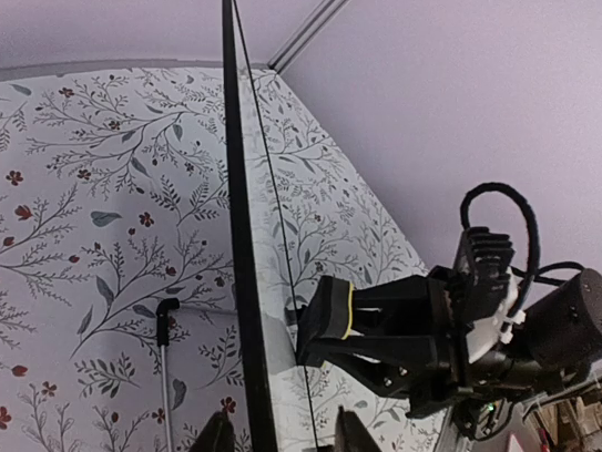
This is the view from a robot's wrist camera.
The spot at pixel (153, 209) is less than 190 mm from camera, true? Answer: no
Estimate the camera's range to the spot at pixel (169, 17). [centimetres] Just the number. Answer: 46.6
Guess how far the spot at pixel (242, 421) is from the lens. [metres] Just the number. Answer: 0.313
